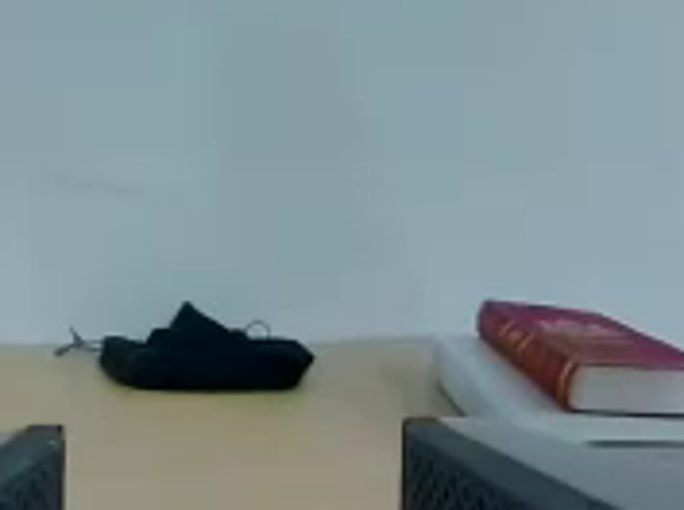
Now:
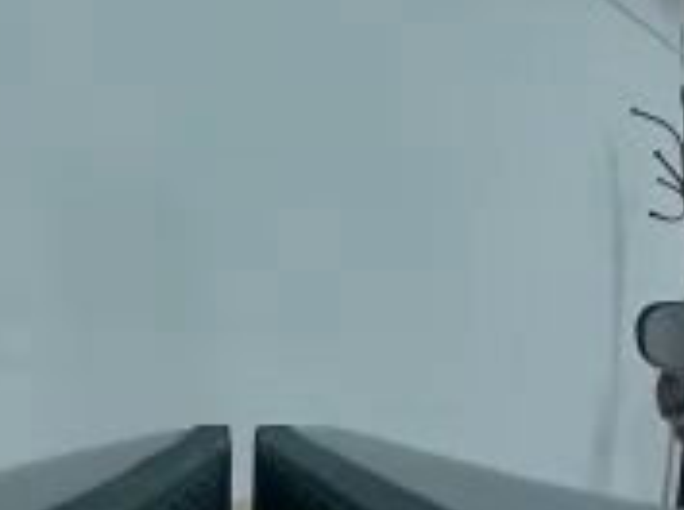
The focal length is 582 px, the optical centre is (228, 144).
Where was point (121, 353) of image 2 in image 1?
[218, 179]
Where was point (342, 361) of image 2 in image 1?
[451, 199]
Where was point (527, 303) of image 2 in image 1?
[648, 157]
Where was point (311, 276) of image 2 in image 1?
[419, 106]
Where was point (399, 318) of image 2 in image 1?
[513, 159]
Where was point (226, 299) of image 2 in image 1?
[328, 126]
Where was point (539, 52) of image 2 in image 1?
out of view
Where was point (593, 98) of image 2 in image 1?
out of view
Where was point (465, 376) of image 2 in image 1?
[580, 228]
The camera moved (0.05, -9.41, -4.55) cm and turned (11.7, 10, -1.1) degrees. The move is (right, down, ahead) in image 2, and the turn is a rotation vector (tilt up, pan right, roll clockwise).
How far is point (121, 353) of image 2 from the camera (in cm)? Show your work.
Match in image 1: (218, 179)
Lens distortion: too large to triangulate
Depth by eye ≈ 79.8 cm
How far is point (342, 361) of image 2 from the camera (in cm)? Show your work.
Match in image 1: (451, 199)
Lens distortion: too large to triangulate
Depth by eye ≈ 98.5 cm
